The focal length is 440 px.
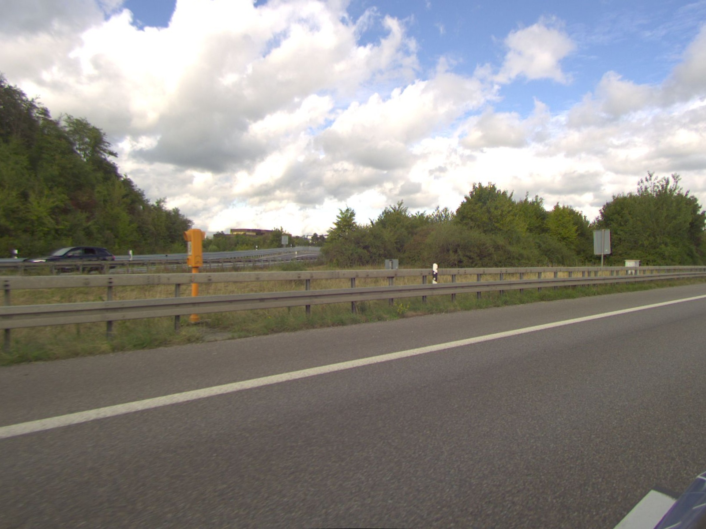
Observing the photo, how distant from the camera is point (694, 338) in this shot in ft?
27.1

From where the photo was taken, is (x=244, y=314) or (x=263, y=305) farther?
(x=244, y=314)

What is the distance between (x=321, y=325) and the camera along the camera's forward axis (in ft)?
30.3

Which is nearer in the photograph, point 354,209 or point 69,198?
point 354,209

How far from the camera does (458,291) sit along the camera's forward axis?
1280cm

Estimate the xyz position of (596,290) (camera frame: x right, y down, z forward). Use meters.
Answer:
(10.21, 1.05, 18.21)

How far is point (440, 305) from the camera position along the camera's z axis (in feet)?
39.8

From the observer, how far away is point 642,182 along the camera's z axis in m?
39.8

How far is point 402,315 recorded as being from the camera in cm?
1088

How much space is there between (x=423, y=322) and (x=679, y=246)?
126 ft

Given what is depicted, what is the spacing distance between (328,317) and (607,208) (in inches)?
1841

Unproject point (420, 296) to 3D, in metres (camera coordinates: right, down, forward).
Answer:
(2.02, 0.93, 13.07)

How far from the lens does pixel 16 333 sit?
763 cm

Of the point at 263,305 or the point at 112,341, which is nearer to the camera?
the point at 112,341

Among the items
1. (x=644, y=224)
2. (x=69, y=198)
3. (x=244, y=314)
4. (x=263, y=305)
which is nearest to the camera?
(x=263, y=305)

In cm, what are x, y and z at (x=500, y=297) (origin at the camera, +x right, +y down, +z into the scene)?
(481, 104, 1419)

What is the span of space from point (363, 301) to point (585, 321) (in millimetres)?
5289

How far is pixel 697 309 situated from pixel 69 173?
7620cm

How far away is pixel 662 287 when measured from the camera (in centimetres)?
2247

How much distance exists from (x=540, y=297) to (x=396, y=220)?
3479 centimetres

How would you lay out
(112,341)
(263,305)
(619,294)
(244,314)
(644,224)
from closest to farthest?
(112,341), (263,305), (244,314), (619,294), (644,224)

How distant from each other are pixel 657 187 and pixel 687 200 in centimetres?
664

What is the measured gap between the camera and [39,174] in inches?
2224
